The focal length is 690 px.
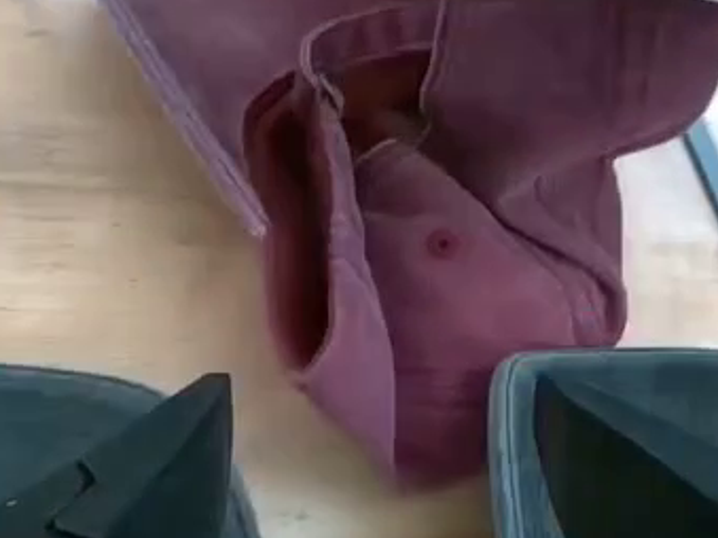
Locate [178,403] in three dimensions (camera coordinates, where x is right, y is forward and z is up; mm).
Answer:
(-24, 91, -18)

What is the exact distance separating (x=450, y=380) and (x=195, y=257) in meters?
0.08

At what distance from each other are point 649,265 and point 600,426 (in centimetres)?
22.0

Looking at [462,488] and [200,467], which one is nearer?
[200,467]

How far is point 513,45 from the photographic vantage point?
21.5 cm

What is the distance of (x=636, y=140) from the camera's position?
240 millimetres

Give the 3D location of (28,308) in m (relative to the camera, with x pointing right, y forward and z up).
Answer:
(-0.090, 0.181, -0.011)

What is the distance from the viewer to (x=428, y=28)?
21.8cm

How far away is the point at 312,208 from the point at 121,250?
2.47 inches

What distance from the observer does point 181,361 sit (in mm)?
192

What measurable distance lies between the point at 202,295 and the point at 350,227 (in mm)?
59

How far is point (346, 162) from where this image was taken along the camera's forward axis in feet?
0.62

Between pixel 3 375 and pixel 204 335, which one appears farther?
pixel 204 335

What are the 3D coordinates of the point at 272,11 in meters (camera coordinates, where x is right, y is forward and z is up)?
(-0.030, 0.234, 0.088)

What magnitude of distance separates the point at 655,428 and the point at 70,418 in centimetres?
12.4

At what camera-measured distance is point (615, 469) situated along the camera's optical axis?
0.08m

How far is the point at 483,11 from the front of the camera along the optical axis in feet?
0.69

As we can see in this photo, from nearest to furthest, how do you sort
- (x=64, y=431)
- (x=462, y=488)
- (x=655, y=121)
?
(x=64, y=431) < (x=462, y=488) < (x=655, y=121)

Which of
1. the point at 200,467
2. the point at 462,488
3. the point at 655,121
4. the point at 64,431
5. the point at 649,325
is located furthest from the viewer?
the point at 649,325

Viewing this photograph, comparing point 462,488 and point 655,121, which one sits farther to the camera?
point 655,121

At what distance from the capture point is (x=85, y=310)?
187 mm

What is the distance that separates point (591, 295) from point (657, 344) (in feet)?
0.17

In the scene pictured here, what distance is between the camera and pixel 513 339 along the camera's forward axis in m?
0.21
